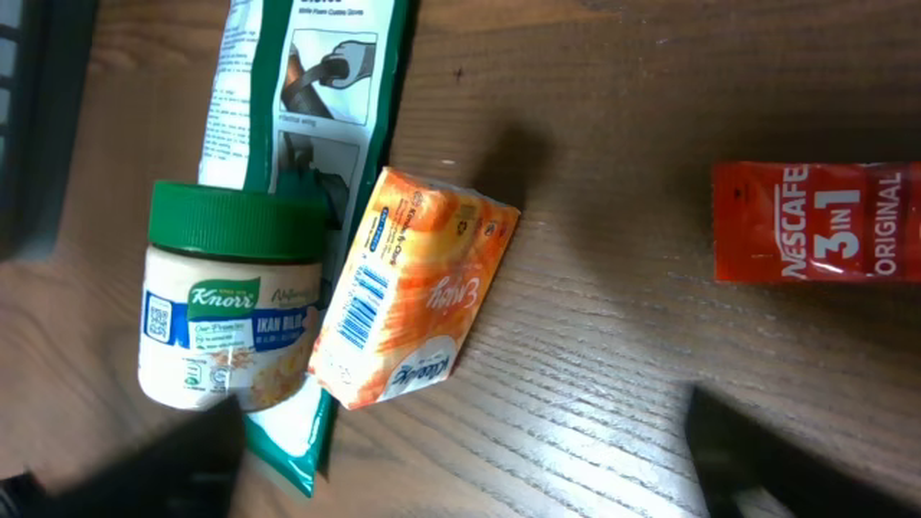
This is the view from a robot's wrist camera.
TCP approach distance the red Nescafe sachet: 1.4 in
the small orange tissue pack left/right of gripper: Left
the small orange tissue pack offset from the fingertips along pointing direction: 2.0 in
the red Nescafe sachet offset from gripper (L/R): 3.5 in right
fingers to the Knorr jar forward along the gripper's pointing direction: 2.9 in
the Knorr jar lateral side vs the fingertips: Left
